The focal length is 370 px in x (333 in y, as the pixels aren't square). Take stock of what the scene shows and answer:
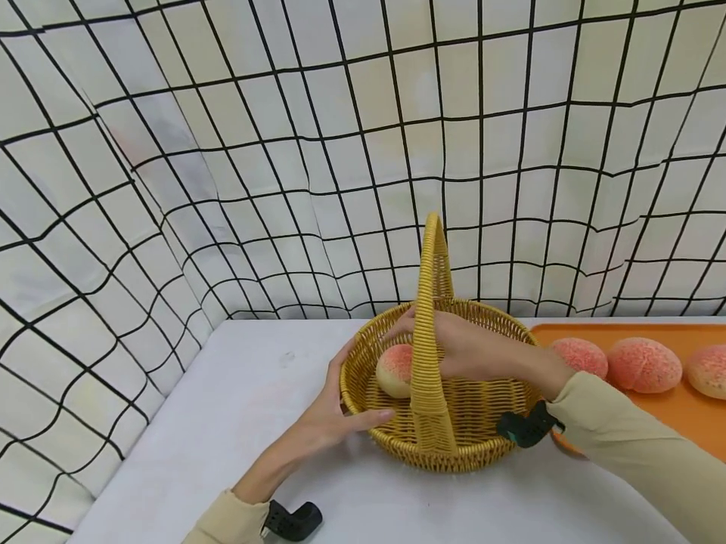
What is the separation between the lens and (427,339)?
280mm

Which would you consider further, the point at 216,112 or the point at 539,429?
the point at 216,112

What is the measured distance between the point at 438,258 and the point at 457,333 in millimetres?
159

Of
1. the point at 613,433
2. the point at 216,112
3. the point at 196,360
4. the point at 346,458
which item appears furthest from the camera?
the point at 196,360

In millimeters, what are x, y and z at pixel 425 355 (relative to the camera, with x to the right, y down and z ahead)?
(49, 72, 281)

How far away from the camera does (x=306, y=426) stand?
15.88 inches

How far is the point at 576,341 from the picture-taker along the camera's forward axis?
1.486ft

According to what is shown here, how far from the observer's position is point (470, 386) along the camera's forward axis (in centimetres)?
49.6

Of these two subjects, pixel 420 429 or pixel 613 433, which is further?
pixel 420 429

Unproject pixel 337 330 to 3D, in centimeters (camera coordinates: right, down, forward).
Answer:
(-4.4, 11.6, 66.1)

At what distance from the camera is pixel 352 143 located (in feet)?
1.57

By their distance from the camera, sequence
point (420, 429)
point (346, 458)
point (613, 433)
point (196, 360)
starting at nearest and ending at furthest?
point (613, 433) → point (420, 429) → point (346, 458) → point (196, 360)

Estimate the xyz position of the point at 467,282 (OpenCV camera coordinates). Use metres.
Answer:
(0.181, 0.019, 0.625)

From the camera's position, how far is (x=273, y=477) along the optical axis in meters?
0.37

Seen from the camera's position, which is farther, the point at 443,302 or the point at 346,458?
the point at 443,302

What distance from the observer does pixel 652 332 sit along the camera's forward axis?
0.52 m

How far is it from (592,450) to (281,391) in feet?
1.32

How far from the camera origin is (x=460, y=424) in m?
0.46

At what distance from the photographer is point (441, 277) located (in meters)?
0.52

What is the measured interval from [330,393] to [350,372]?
0.162 feet

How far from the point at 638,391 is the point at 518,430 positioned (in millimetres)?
230

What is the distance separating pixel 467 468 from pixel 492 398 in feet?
0.34

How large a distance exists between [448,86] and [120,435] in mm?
627
